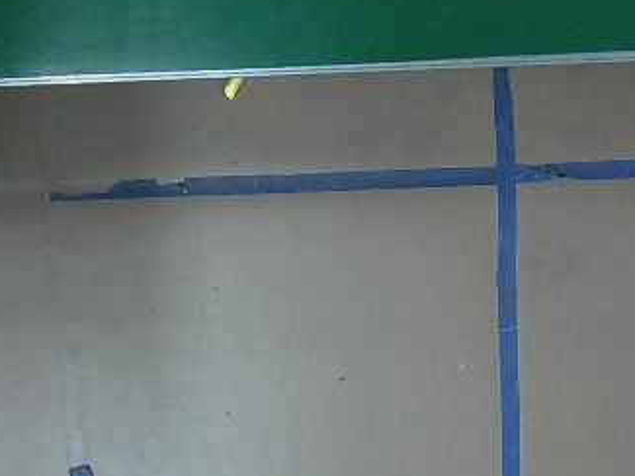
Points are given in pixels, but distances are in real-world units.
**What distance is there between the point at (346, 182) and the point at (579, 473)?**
210 millimetres.

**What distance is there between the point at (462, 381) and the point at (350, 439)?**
72 millimetres.

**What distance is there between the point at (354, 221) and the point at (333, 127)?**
52 millimetres.

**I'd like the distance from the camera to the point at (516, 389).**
494 millimetres.

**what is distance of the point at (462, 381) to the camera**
497 millimetres.

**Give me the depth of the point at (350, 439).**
506 millimetres.

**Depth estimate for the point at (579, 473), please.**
492 millimetres.

